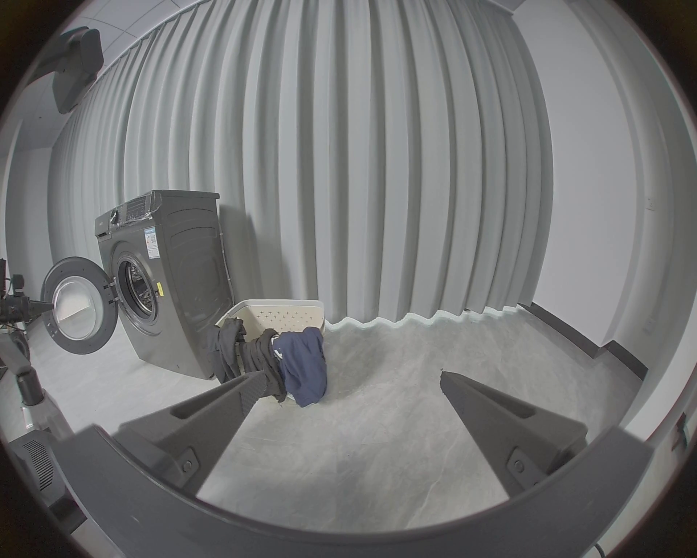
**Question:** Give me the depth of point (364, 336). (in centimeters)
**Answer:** It's roughly 109.9 centimeters from the lens.

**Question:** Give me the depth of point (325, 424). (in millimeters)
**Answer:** It's about 576 millimeters away.

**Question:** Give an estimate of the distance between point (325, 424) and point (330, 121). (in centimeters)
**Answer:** approx 135.7 centimeters

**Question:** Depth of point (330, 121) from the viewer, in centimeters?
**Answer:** 79.7 centimeters, roughly.

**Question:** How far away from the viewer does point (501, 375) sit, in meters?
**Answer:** I'd estimate 0.707 meters.

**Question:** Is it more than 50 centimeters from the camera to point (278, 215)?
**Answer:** yep

